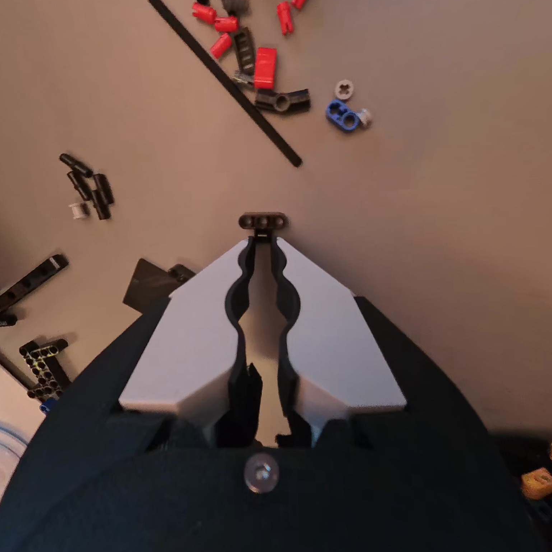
Say whether the spot at (339, 152) sits closer to the lens than the spot at (204, 246) does. Answer: Yes.
Quick one: depth of the spot at (524, 72)? Answer in a sentence. Answer: Along the camera's viewing axis, the spot at (524, 72) is 4.7 inches out.
Camera distance of the spot at (256, 253)? Answer in a sentence. Answer: Measured from the camera, the spot at (256, 253) is 6.2 inches away.
So how far away from us is the spot at (470, 38) in this picture? Answer in a sentence. Answer: Along the camera's viewing axis, the spot at (470, 38) is 4.7 inches out.
What's the z-distance of the spot at (423, 17) from the camera? Answer in a sentence. Answer: The distance from the camera to the spot at (423, 17) is 4.6 inches.
How far does the camera sit from the spot at (206, 24)? Answer in a sentence. Answer: The camera's distance to the spot at (206, 24) comes out to 4.9 inches.
